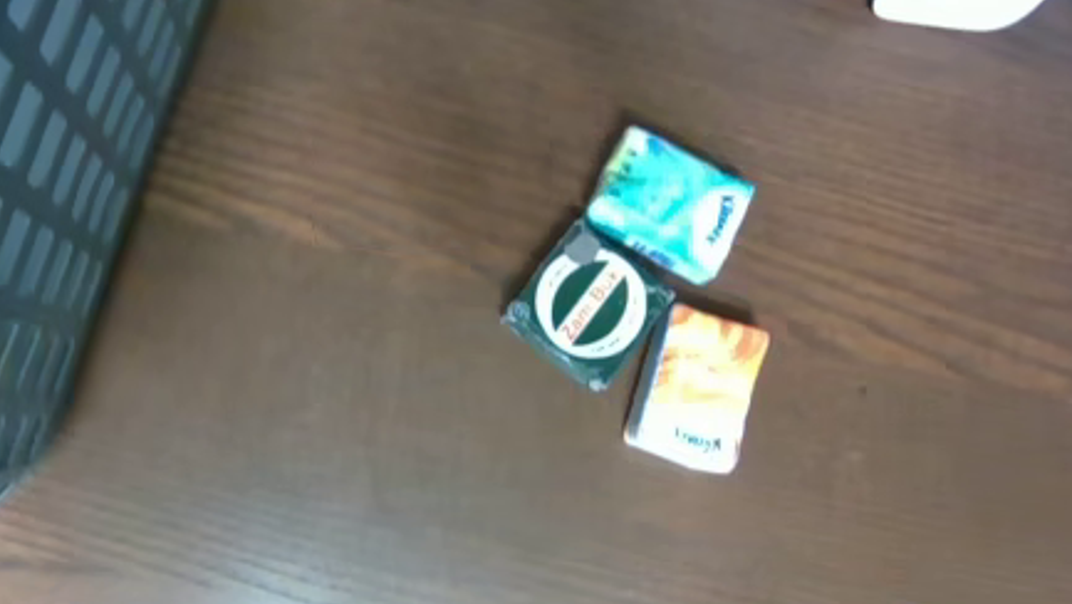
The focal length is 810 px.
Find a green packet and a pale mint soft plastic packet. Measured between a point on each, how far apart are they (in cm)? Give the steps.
Green packet: at (595, 300), depth ~ 40.1 cm
Pale mint soft plastic packet: at (672, 204), depth ~ 40.1 cm
Offset in the image plane ~ 6.2 cm
Depth offset = 40.1 - 40.1 = 0.0 cm
Distance = sqrt(offset in the image plane**2 + depth offset**2) = sqrt(6.2**2 + 0.0**2) = 6.2 cm
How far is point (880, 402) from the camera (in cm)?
43.7
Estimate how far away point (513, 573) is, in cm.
41.3
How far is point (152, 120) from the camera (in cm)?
38.1
